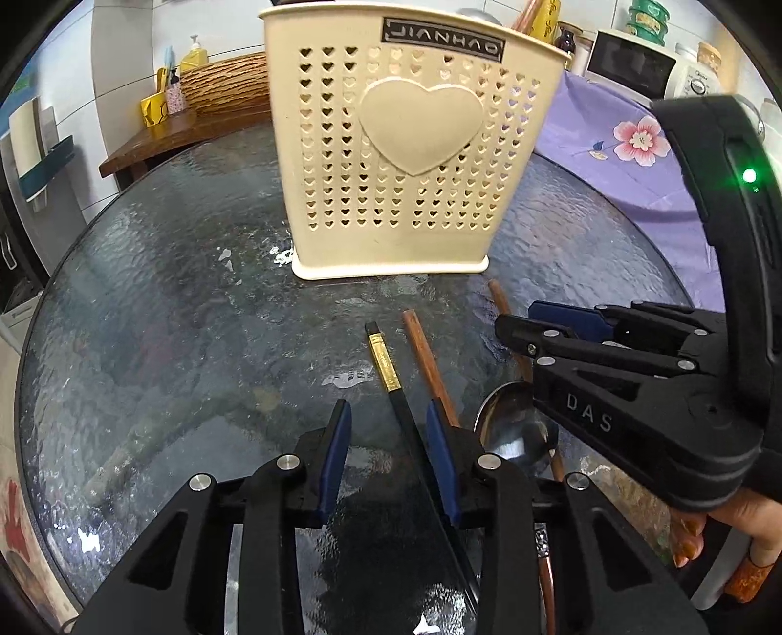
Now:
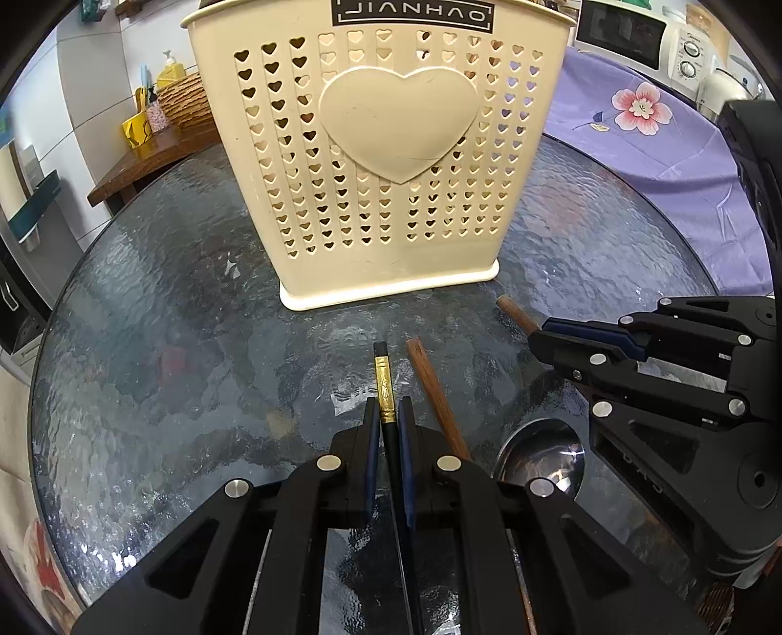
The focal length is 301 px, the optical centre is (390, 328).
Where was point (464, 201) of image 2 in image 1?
[463, 198]
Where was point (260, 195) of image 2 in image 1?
[295, 169]
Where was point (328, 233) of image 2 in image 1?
[346, 211]
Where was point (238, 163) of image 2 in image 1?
[283, 139]
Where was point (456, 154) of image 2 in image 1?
[461, 157]
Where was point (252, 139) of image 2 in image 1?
[300, 121]
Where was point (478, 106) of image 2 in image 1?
[483, 120]
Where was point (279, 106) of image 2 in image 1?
[327, 98]
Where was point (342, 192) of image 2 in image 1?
[364, 176]
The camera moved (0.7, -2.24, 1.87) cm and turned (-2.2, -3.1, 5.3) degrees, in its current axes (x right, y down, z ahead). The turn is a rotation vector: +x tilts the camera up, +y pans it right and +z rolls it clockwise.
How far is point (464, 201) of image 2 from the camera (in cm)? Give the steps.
In image 1: (463, 198)
Lens distortion: too large to triangulate
Depth ≈ 12.8 cm
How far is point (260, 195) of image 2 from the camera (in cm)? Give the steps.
In image 1: (295, 169)
Lens distortion: too large to triangulate
Depth ≈ 10.2 cm
